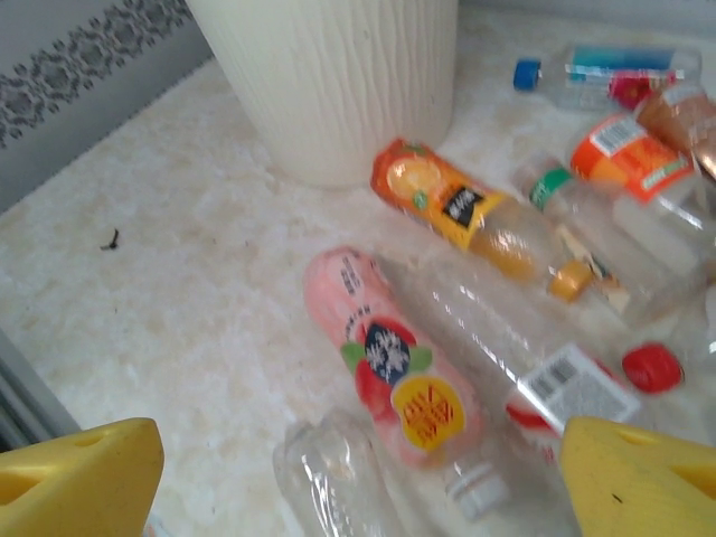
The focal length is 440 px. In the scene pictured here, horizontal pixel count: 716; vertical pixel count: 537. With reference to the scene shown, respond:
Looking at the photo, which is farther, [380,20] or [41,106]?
[41,106]

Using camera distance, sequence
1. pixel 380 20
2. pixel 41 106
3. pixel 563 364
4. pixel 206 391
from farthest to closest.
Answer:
pixel 41 106, pixel 206 391, pixel 380 20, pixel 563 364

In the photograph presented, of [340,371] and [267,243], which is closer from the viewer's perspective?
[340,371]

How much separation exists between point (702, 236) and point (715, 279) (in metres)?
0.03

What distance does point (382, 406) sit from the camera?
266 millimetres

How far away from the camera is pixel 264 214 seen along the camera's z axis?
0.46 m

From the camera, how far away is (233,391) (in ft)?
1.16

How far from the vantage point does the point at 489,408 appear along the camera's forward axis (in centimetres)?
28.8

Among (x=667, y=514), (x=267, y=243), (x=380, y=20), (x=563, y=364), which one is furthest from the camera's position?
(x=267, y=243)

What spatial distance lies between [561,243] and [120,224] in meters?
0.46

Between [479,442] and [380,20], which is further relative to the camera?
[380,20]

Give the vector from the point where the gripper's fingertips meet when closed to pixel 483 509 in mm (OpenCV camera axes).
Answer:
(66, 90, 138)

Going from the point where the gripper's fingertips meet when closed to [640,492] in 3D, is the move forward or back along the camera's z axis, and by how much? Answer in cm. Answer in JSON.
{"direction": "back", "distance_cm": 2.4}

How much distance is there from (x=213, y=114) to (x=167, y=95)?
115mm

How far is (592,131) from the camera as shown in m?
0.36

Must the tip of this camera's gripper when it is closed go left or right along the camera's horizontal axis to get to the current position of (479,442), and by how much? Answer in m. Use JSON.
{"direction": "right", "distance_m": 0.070}

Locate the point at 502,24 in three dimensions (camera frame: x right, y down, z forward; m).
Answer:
(0.195, -0.336, 0.588)

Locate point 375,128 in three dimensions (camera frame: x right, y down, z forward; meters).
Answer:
(0.015, -0.131, 0.397)

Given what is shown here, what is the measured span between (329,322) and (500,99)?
0.35m

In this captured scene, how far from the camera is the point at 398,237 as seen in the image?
0.41 metres

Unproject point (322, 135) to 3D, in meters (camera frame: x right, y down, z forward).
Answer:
(-0.032, -0.125, 0.401)

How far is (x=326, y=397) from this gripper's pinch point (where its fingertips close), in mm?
251

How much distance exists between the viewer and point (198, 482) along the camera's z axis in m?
0.32

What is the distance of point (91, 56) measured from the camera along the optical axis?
62.2cm

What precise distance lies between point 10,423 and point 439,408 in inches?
14.84

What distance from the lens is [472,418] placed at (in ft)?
0.83

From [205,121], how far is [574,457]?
61.1 cm
